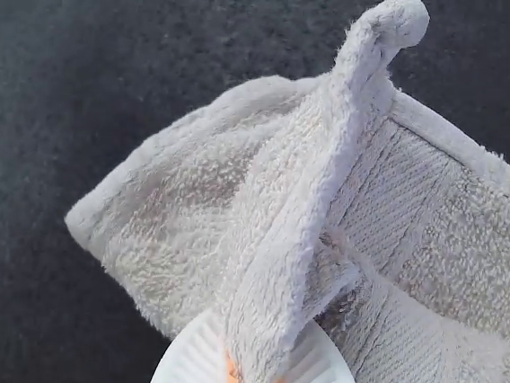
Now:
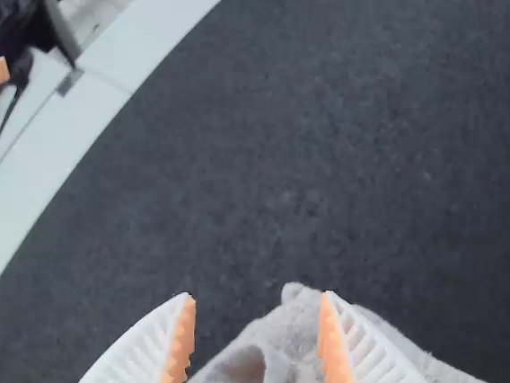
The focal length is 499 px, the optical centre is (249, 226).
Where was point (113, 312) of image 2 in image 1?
[33, 96]
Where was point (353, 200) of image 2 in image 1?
out of view
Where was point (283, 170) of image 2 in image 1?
out of view
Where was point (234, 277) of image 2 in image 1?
[183, 38]
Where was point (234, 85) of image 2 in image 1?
out of view
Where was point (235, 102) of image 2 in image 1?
out of view
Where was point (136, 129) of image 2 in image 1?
out of view
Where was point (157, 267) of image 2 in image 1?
[90, 38]
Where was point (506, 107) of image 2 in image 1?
out of view
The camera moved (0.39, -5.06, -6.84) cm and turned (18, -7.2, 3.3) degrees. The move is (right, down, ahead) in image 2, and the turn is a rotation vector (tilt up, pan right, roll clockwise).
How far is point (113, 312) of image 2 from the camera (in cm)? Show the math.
In image 1: (33, 96)
Lens distortion: too large to triangulate
Estimated depth ≈ 36.4 cm
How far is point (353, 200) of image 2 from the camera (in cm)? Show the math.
In image 1: out of view, so can't triangulate
Estimated depth ≈ 31.1 cm
